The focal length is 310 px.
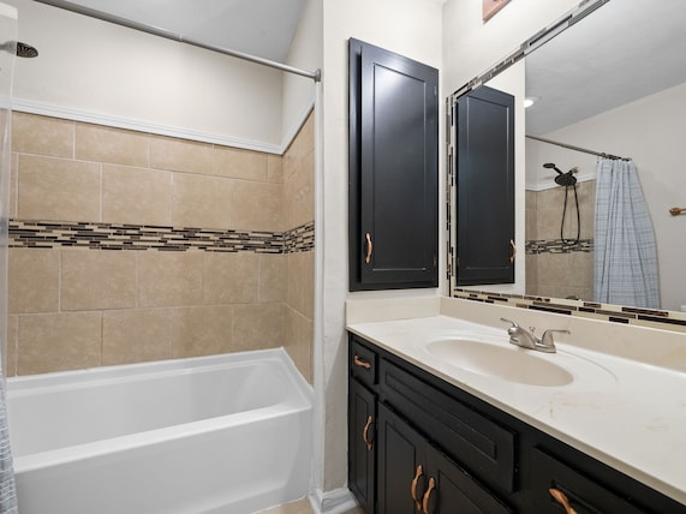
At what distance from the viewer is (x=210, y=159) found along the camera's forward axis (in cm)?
206

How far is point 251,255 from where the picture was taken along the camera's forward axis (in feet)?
7.09

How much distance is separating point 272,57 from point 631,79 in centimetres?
202

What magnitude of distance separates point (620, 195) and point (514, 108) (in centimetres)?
58

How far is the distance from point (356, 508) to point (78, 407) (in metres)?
1.54

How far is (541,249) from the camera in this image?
116 centimetres

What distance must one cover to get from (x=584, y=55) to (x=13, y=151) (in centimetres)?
258

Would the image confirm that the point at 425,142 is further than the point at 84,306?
No

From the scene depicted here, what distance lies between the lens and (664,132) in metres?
0.81

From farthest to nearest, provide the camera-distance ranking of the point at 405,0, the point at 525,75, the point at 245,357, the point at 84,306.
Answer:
the point at 245,357 → the point at 84,306 → the point at 405,0 → the point at 525,75

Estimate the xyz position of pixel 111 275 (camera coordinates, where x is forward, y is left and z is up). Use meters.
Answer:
(1.83, 1.33, -0.11)

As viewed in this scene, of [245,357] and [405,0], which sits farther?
[245,357]

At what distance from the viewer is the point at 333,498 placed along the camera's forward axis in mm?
1346

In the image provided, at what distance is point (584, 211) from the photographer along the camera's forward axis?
3.36 ft

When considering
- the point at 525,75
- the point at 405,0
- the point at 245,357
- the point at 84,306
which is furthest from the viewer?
the point at 245,357

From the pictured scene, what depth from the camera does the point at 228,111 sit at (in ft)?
6.96

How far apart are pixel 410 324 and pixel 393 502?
639 mm

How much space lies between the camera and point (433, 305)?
1.54 metres

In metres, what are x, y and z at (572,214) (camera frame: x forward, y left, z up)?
(1.06, -0.82, 0.15)

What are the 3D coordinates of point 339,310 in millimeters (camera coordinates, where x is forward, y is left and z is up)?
(1361, 13, -235)

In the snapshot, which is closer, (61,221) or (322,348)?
(322,348)

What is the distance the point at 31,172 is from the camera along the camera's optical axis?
1682 mm

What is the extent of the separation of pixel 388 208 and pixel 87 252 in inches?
66.5
